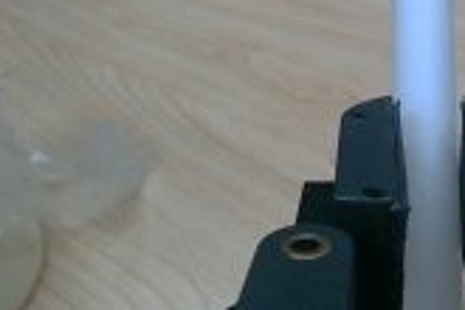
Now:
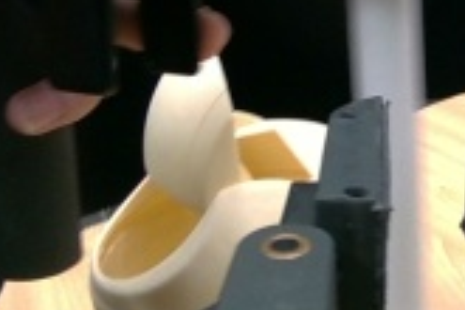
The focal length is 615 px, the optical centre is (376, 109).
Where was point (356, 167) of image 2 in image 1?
on the gripper
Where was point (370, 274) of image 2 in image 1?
on the gripper
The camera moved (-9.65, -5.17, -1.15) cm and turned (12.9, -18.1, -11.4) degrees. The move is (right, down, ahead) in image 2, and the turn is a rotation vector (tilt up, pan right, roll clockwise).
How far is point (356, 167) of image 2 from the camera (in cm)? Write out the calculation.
Match in image 1: it moves with the camera, so can't triangulate
Depth ~ 8.4 cm
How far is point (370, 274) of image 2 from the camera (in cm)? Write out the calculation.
Match in image 1: it moves with the camera, so can't triangulate
Depth ~ 7.9 cm
